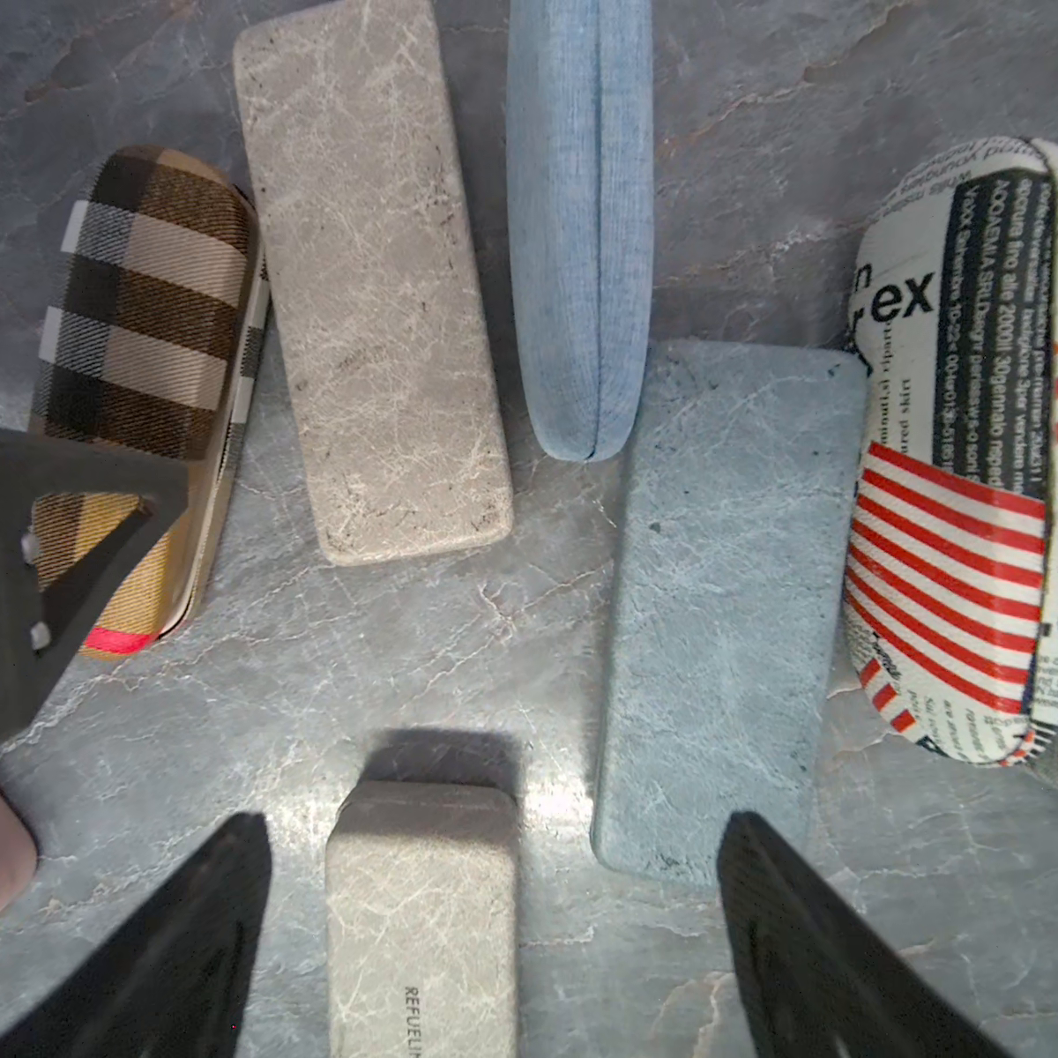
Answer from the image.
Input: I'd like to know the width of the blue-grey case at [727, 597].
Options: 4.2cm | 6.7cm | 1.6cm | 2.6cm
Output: 6.7cm
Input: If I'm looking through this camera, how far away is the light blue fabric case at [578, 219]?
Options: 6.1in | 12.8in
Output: 6.1in
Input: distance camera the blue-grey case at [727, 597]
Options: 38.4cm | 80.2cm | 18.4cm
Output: 18.4cm
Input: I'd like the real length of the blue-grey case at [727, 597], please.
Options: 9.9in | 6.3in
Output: 6.3in
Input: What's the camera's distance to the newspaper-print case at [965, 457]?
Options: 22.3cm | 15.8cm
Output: 15.8cm
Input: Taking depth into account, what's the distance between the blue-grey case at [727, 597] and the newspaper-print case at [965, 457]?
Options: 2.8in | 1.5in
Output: 2.8in
